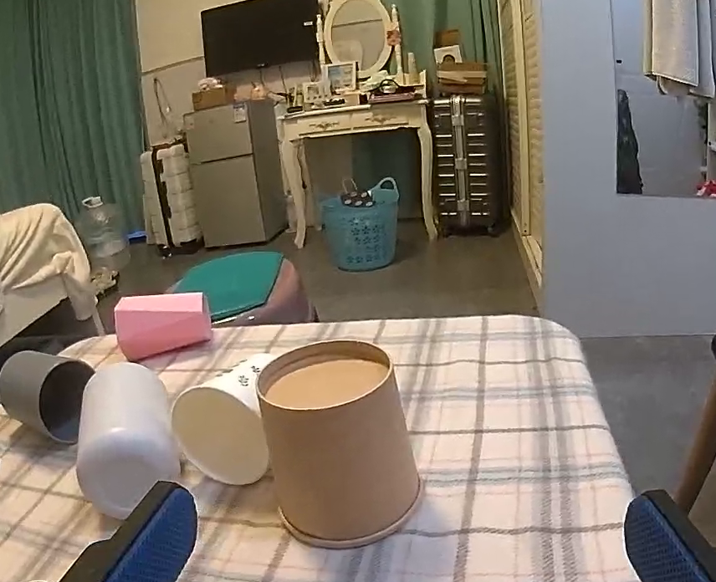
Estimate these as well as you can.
**Question:** Need to know if the surface at (251, 486) is further from the camera than the surface at (669, 118).
**Answer:** no

**Question:** Work out how far the surface at (324, 113) is from the camera's viewpoint. A rough figure will do. Don't use digits.
**Answer:** eight feet

**Question:** Report the depth difference of the surface at (303, 242) with respect to the surface at (615, 569). A rough figure will do. Don't use digits.
**Answer:** eight feet

**Question:** Give me the depth of the surface at (477, 277). A rough figure will do. Don't use digits.
**Answer:** seven feet

**Question:** camera to the surface at (99, 93) distance pls
A rough figure will do. Don't use digits.
**Answer:** ten feet

**Question:** Find the real distance, not the image one, between the surface at (251, 486) and the surface at (324, 113). A rough figure will do. Don't use digits.
**Answer:** eight feet

**Question:** Give an estimate of the distance between the surface at (99, 93) and the surface at (669, 118). A rough figure will do. Don't use digits.
**Answer:** eleven feet

